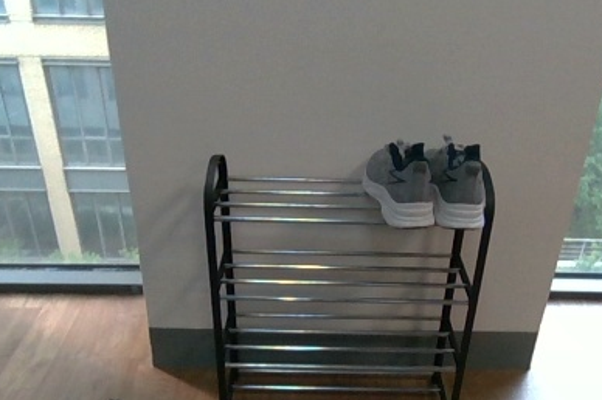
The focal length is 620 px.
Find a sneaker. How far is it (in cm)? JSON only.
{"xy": [396, 175], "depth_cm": 103.7}
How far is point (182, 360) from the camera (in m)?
1.390
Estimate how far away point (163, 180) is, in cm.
118.6
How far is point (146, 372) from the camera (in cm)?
135.3
